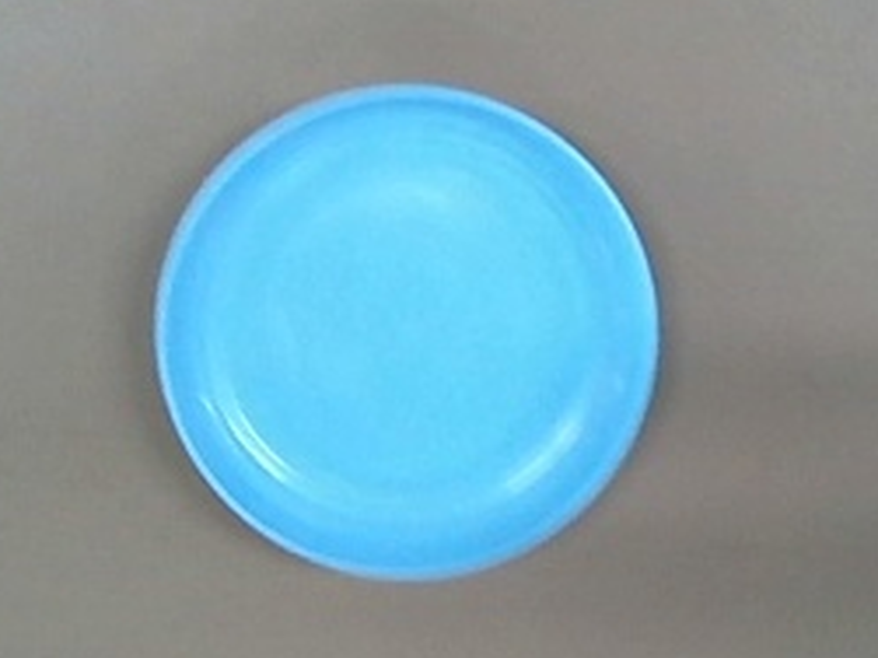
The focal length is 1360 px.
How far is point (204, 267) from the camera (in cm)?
53.2
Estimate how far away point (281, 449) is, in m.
0.556
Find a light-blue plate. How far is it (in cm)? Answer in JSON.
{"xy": [411, 334], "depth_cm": 55.4}
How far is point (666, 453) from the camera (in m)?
0.585
